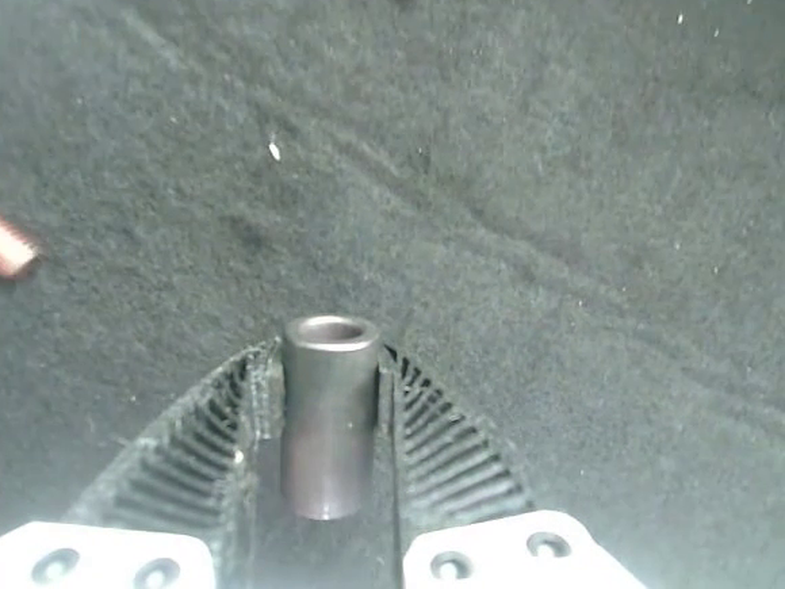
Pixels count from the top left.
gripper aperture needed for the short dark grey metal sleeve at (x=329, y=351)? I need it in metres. To grasp the short dark grey metal sleeve at (x=329, y=351), the gripper must open about 0.018 m.
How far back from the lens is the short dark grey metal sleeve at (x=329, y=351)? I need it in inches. Seen from the camera, the short dark grey metal sleeve at (x=329, y=351) lies at a depth of 4.4 in.
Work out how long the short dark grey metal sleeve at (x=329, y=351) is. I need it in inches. Tip to tip, the short dark grey metal sleeve at (x=329, y=351) measures about 1.6 in.
